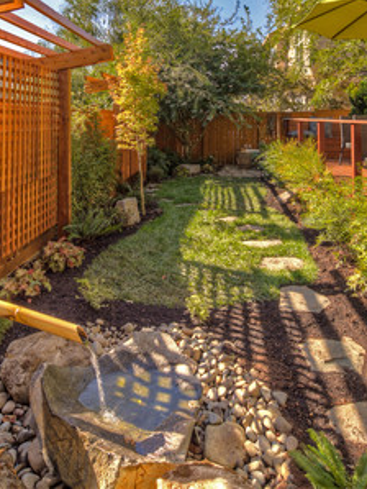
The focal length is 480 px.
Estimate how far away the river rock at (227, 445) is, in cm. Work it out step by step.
Edge pixels: (229, 421), (229, 468)
Real size ≈ 23.0 cm
Apparent size = 468 - 421 = 47 px
Distance from the camera = focal length × real size / apparent size = 480 × 23.0 / 47 = 234.9 cm
